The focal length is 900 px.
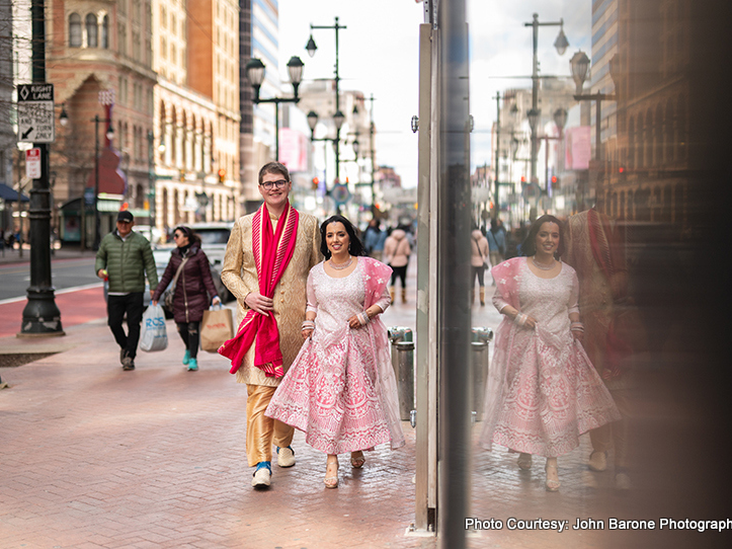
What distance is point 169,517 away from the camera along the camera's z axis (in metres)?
4.93

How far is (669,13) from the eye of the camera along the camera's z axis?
1.69 meters

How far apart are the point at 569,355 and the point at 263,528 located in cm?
299

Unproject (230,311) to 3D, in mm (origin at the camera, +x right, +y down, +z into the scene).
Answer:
(-1359, 370, 9008)

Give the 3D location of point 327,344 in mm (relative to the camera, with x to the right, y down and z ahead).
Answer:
(-239, 436, 5586)

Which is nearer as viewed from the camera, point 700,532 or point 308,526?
point 700,532

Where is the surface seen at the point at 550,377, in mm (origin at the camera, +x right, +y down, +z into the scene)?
(498, 278, 2449)

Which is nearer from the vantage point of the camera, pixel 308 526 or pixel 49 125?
pixel 308 526

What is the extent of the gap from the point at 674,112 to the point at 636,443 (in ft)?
2.06

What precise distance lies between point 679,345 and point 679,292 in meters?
0.10

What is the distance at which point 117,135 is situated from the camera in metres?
75.3

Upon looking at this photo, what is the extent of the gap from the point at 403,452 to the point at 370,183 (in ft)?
216

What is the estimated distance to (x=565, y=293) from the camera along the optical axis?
2.05 meters

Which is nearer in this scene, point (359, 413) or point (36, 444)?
point (359, 413)

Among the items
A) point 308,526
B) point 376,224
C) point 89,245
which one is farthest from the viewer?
point 89,245

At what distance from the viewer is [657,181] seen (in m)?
1.70

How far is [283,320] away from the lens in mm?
5820

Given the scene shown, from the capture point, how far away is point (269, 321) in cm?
572

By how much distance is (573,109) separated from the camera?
1826 millimetres

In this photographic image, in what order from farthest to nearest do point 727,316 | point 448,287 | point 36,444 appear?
point 36,444 > point 448,287 > point 727,316

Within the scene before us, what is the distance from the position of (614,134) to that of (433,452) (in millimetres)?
2951

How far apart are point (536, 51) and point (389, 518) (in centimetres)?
348

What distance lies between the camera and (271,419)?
5.71m
